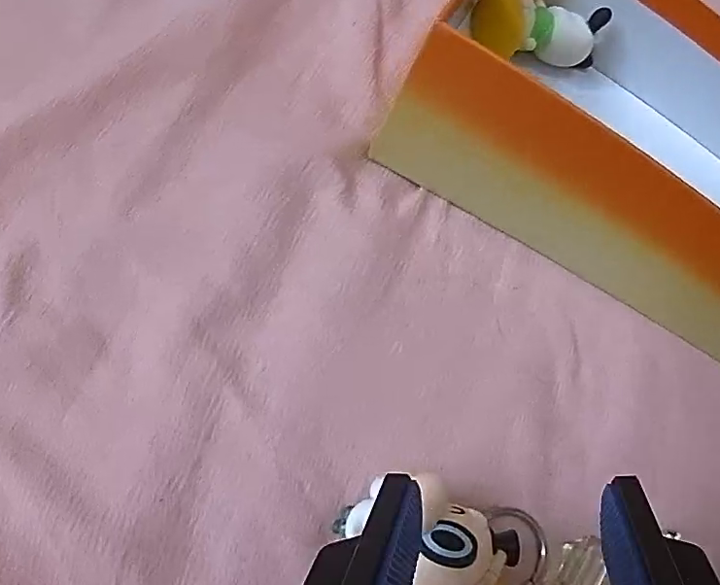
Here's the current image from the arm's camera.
Given 10 cm, is the bed at x=122, y=178 nearer the camera than that?
Answer:
No
Given 30 cm, is the spot at pixel x=73, y=225 nearer the camera than that?
Answer:
Yes
Given 8 cm, is the orange box at x=608, y=217 nearer the camera than that?
Answer:
No
Given 8 cm, is the spot at pixel x=268, y=309 nearer the camera than that?
Answer:
No
Given 40 cm, is the spot at pixel x=407, y=96 nearer the camera than that?
Answer:
Yes
Given 20 cm, is the spot at pixel x=218, y=522 nearer the camera than that?
Answer:
Yes
distance camera the spot at pixel x=262, y=522
(Unit: centimeters) A rough figure will do.
Answer:
I'd say 15 cm.
